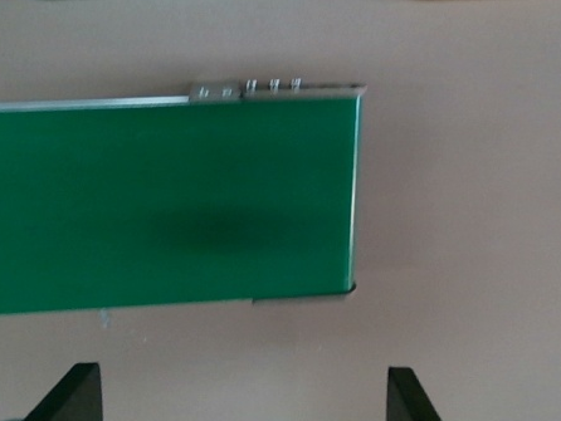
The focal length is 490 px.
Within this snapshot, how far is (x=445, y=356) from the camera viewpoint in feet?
1.641

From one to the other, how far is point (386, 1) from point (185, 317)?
1.045 ft

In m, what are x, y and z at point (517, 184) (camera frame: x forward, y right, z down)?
(0.426, 0.209, -0.023)

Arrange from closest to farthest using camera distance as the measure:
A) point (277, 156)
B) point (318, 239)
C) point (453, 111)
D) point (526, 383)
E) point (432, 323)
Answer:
point (277, 156), point (318, 239), point (453, 111), point (432, 323), point (526, 383)

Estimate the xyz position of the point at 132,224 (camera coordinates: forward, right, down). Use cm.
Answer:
(33.3, -10.1, 0.9)

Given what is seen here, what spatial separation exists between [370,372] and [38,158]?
37.0 cm

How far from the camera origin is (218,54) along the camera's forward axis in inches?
14.18

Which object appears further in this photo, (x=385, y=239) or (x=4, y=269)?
(x=385, y=239)

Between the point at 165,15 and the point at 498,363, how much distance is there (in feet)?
1.522

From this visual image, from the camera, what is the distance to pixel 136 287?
0.351 m

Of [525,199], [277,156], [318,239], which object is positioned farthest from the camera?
[525,199]

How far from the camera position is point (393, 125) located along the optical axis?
395 millimetres

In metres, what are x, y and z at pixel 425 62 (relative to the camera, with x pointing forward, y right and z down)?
(0.376, 0.113, -0.116)

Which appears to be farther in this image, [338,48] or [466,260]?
[466,260]

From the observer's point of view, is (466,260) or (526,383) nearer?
(466,260)

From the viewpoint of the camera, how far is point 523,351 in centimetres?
50.7

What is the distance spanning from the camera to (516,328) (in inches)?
19.42

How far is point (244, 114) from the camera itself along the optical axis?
31.0cm

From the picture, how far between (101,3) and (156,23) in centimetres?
4.0

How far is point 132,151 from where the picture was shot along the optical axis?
12.32 inches

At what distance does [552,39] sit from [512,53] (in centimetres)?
3.3

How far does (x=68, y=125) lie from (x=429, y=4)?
0.884 ft

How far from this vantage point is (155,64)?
0.359 metres
